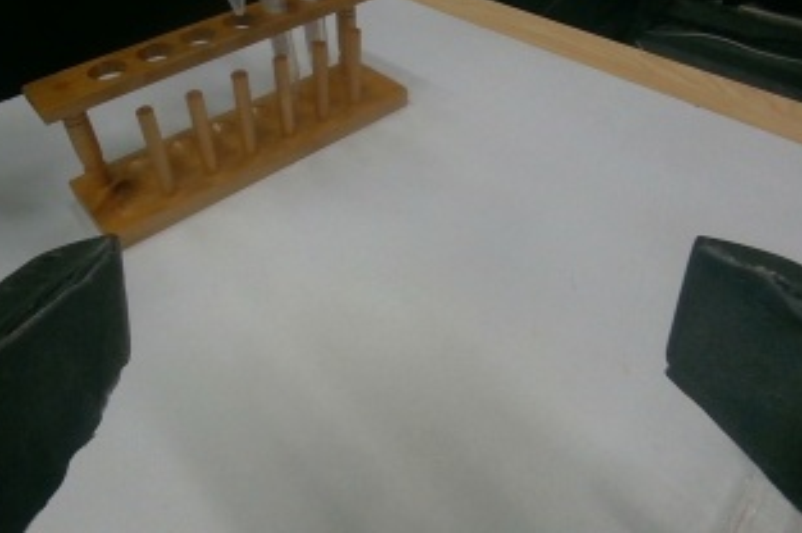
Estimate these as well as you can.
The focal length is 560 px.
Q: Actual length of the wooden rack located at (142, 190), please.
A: About 20.0 cm
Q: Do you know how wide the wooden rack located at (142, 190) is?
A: About 10.5 cm
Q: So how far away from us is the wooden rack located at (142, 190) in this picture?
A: About 34.8 cm
